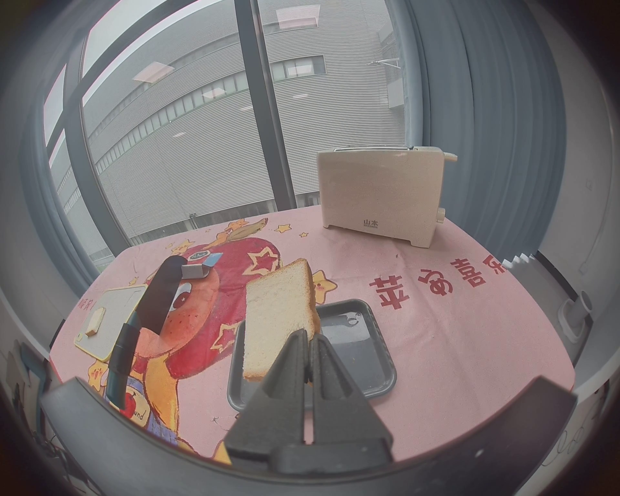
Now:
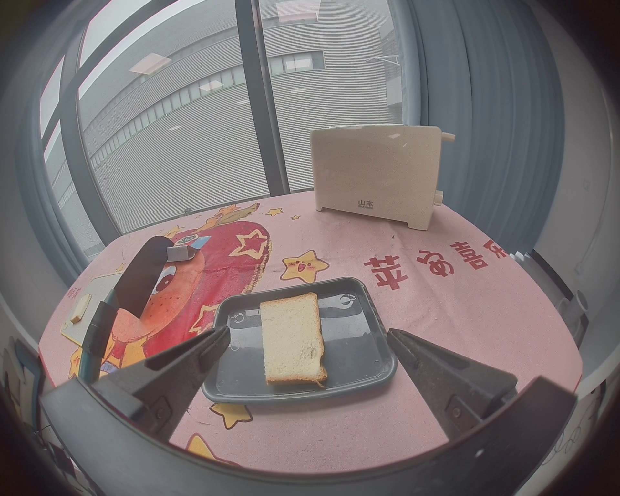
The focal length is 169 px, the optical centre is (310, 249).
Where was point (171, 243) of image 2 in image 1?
[185, 261]
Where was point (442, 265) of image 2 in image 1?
[442, 284]
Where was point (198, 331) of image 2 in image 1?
[219, 349]
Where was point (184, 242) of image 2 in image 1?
[197, 259]
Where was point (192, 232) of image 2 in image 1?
[203, 247]
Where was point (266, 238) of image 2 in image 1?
[277, 257]
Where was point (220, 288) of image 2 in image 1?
[237, 307]
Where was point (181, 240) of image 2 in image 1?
[193, 256]
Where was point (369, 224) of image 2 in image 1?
[374, 242]
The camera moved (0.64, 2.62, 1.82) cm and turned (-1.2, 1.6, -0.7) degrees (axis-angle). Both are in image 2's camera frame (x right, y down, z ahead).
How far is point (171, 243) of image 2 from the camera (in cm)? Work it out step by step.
Match in image 1: (185, 261)
Lens distortion: too large to triangulate
Depth by eye ~ 27.2 cm
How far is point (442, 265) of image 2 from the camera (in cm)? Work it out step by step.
Match in image 1: (442, 284)
Lens distortion: too large to triangulate
Depth by eye ~ 18.2 cm
